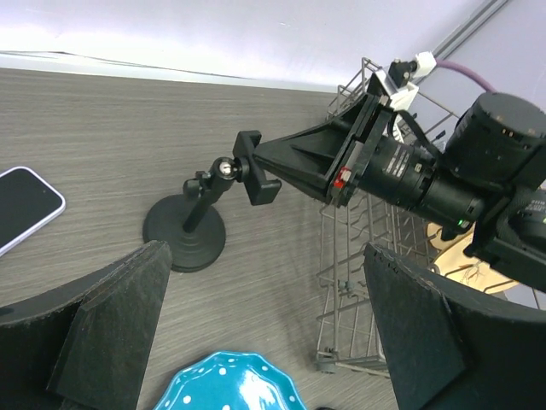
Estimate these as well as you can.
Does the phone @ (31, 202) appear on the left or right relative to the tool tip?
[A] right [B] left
[B]
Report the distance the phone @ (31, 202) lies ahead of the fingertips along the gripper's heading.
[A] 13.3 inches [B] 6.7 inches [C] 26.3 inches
[B]
